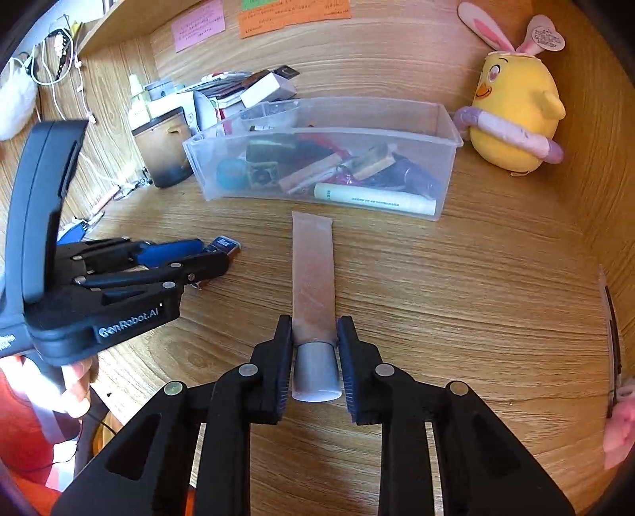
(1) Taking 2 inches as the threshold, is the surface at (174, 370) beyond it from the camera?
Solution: Yes
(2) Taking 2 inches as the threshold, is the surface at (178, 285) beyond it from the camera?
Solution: Yes
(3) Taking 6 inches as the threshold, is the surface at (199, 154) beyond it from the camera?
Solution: Yes
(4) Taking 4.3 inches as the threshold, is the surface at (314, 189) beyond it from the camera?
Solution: Yes
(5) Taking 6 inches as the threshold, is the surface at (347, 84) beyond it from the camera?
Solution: Yes
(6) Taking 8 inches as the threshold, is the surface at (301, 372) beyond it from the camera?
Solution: No
